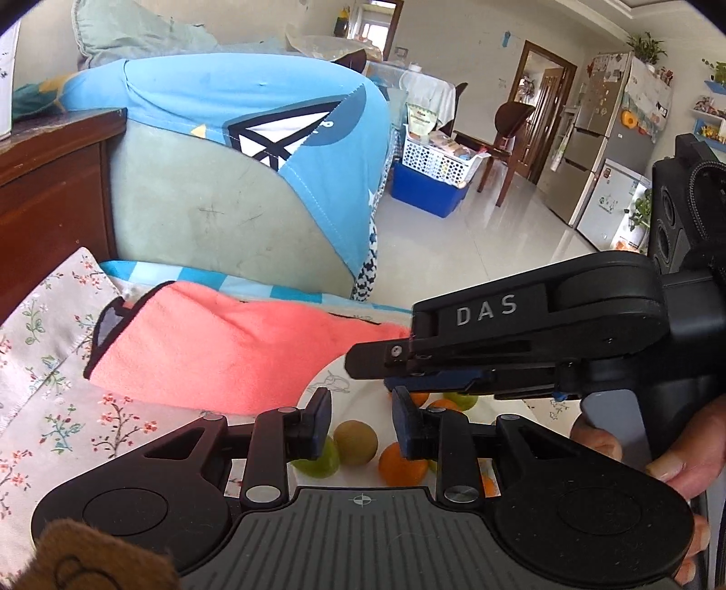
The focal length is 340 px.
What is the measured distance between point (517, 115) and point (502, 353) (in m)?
2.472

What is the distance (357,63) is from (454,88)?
0.777m

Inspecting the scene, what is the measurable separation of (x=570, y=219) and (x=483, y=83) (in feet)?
7.950

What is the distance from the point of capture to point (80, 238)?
26.9 cm

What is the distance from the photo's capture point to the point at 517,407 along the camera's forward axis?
0.271 m

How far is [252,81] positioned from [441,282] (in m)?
0.975

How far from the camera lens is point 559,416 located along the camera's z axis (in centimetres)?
29.1

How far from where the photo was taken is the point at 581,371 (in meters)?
0.119

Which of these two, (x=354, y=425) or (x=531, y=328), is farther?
(x=354, y=425)

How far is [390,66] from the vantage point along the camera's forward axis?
1846 mm

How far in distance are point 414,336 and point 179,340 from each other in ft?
0.626

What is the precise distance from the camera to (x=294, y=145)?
0.926 feet

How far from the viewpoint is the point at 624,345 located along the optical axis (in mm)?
87

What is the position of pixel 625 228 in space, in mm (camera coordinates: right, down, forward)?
(1928, -632, 1897)

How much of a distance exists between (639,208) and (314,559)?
2751 millimetres

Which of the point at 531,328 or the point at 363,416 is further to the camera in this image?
the point at 363,416

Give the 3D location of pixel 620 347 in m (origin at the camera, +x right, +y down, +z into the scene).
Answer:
(0.086, 0.011, 0.090)

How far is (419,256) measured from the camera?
1.262 metres

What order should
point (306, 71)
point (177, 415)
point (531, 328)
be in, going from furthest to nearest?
point (306, 71) > point (177, 415) > point (531, 328)

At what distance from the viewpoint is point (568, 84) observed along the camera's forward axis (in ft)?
10.467

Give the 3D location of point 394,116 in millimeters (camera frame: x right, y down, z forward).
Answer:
(158, -1025, 1543)

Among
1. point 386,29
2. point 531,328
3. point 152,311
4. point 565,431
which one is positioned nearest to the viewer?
point 531,328

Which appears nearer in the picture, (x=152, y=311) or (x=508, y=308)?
(x=508, y=308)
